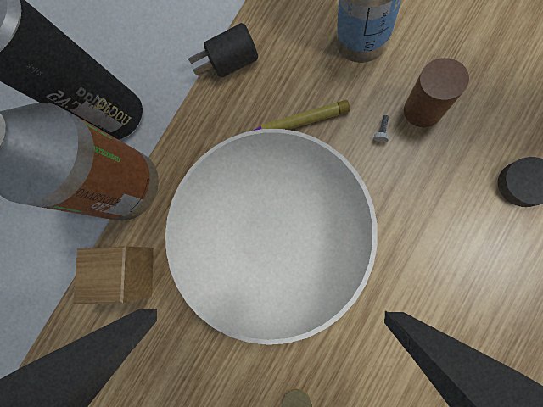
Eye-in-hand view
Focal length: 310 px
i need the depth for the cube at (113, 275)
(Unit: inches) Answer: Around 9.3 inches
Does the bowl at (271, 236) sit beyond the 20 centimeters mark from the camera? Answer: Yes
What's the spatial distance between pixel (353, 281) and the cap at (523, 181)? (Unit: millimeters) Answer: Around 146 millimeters
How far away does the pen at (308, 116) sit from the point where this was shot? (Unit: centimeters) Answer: Around 26.3 centimeters
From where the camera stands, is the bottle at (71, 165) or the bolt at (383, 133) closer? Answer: The bottle
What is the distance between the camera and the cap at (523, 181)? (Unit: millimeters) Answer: Around 225 millimeters
